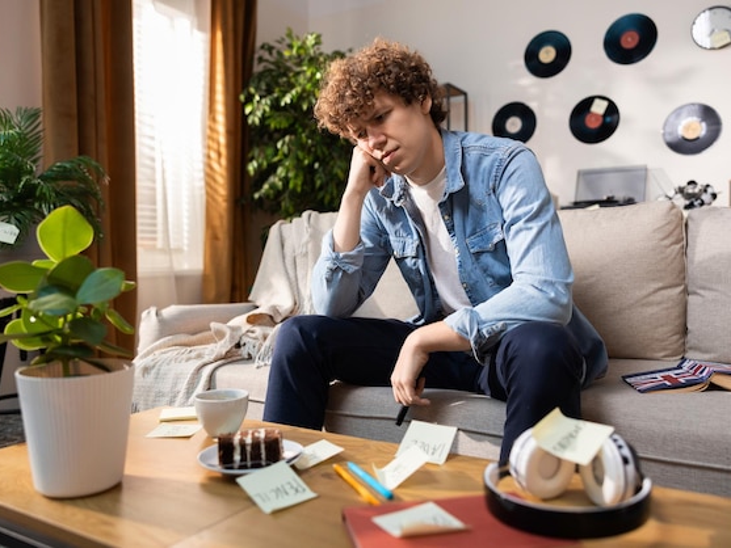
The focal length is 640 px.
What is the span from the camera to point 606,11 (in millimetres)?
3592

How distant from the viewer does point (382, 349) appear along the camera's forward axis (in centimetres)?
141

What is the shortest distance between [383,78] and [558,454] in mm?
882

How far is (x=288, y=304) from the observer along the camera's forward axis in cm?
215

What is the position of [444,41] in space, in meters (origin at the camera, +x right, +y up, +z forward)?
(0.50, 1.48, 4.09)

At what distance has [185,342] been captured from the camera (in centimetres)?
193

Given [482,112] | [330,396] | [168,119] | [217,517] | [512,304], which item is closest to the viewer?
[217,517]

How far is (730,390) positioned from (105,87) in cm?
266

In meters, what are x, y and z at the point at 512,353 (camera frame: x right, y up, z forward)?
(0.25, -0.13, 1.09)

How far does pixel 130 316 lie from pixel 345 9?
8.71 feet

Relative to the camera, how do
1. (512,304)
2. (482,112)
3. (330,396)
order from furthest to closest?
(482,112)
(330,396)
(512,304)

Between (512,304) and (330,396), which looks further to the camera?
(330,396)

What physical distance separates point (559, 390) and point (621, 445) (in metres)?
0.38

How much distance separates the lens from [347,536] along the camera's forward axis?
64 centimetres

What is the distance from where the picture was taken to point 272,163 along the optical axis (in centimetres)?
355

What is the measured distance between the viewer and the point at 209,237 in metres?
3.47

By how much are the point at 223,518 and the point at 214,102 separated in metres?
3.10

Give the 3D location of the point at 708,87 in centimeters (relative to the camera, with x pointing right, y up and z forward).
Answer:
(178, 97, 337)

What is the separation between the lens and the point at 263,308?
6.82ft

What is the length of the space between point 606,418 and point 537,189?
456 millimetres

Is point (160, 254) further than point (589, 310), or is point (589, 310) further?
point (160, 254)

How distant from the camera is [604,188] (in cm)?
362

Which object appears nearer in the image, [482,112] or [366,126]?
[366,126]
